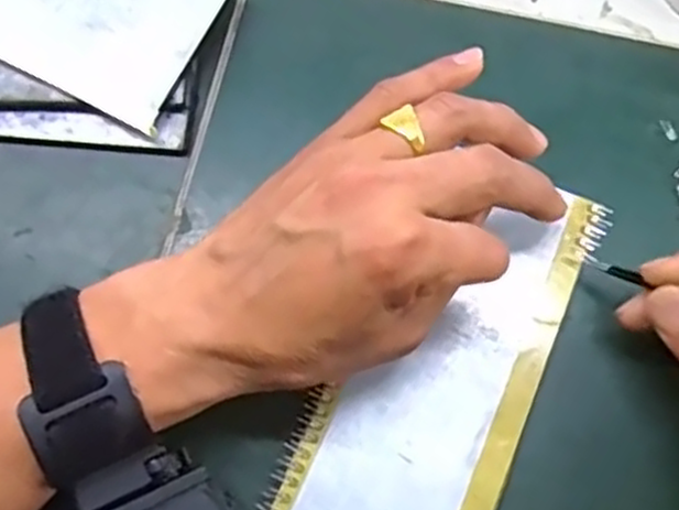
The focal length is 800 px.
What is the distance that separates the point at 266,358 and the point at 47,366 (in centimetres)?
7.0

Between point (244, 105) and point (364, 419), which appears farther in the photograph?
point (244, 105)

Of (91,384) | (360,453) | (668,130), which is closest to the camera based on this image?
(91,384)

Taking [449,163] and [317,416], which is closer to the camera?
[449,163]

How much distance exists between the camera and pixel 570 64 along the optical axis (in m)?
0.371

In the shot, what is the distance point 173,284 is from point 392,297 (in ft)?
0.265

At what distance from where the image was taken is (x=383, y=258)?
0.254 meters

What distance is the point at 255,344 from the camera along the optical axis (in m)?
0.277

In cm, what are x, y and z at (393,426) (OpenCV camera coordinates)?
(2.2, 6.9, 32.6)

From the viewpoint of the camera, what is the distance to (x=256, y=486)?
32.5 centimetres

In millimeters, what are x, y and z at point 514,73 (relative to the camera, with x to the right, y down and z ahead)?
(82, -85, 364)

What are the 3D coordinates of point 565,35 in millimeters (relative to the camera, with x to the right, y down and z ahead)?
(110, -107, 378)

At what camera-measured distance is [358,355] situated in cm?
28.3

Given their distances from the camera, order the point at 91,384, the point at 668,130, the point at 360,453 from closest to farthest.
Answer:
the point at 91,384
the point at 360,453
the point at 668,130

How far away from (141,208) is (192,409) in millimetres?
105

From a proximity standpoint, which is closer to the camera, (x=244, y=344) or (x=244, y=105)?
(x=244, y=344)

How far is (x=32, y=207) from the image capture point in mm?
358

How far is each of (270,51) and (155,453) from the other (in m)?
0.189

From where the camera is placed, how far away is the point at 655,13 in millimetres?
376

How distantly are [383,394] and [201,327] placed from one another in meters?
0.087

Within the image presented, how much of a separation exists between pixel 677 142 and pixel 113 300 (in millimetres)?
255

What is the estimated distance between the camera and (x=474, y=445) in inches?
12.72

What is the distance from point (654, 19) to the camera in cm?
37.6
